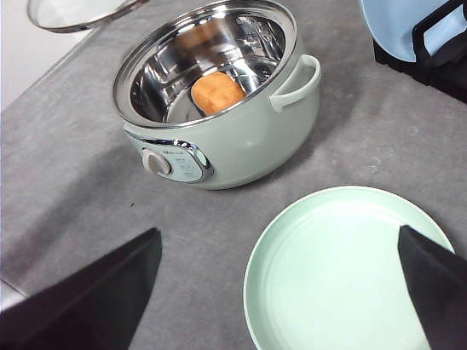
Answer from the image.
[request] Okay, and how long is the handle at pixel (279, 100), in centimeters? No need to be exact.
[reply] 7 centimeters.
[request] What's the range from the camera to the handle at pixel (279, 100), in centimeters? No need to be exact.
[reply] 40 centimeters.
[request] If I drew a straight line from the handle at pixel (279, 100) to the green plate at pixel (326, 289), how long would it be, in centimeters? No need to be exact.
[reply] 19 centimeters.
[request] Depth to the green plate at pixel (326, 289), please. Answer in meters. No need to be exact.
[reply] 0.37 meters.
